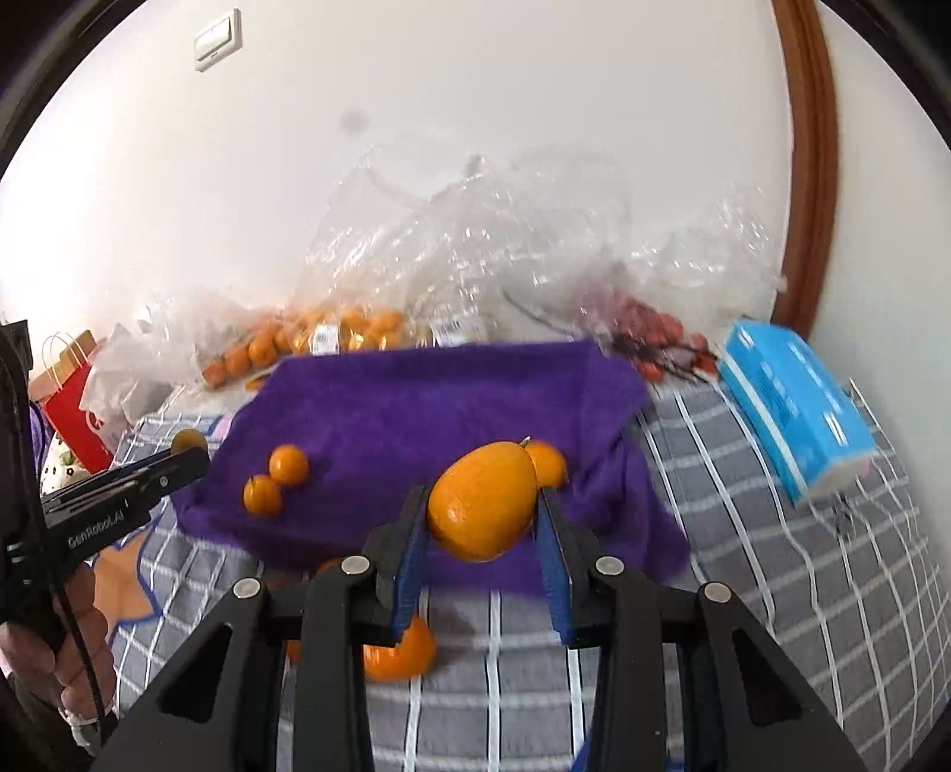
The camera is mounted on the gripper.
Input: What's the distance to the purple towel at x=378, y=424 from the camera position?
A. 5.9cm
B. 10.3cm
C. 18.0cm
D. 31.4cm
Output: D. 31.4cm
Input: Would a 10cm slot accommodate the larger orange fruit at x=480, y=510 widthwise?
A. No
B. Yes
Output: B. Yes
Input: How far is the blue tissue pack at x=790, y=419 to the purple towel at x=378, y=424?
A. 33.6cm
B. 69.6cm
C. 48.4cm
D. 23.4cm
Output: A. 33.6cm
